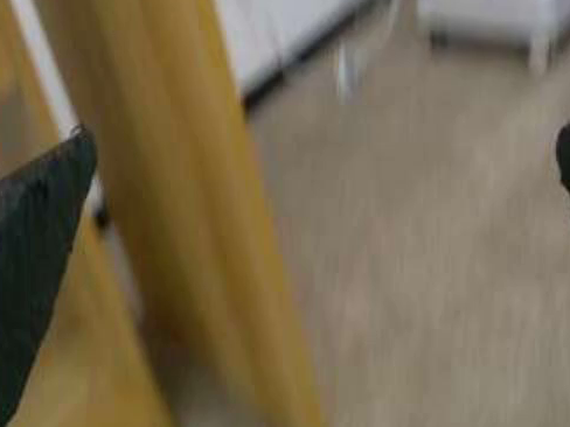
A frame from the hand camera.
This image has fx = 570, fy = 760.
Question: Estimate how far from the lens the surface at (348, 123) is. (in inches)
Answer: 46.2 inches.

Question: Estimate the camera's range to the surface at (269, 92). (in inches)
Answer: About 55.2 inches from the camera.

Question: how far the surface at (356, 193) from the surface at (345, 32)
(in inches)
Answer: Best guess: 25.5 inches.

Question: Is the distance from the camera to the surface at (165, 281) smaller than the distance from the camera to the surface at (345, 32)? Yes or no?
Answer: Yes

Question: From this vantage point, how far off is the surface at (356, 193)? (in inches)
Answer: I'd say 38.9 inches.

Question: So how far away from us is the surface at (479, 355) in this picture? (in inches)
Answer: Approximately 26.8 inches.

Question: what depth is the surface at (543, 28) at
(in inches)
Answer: Estimated at 41.3 inches.

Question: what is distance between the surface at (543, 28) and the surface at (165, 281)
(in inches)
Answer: Roughly 30.9 inches in a straight line.

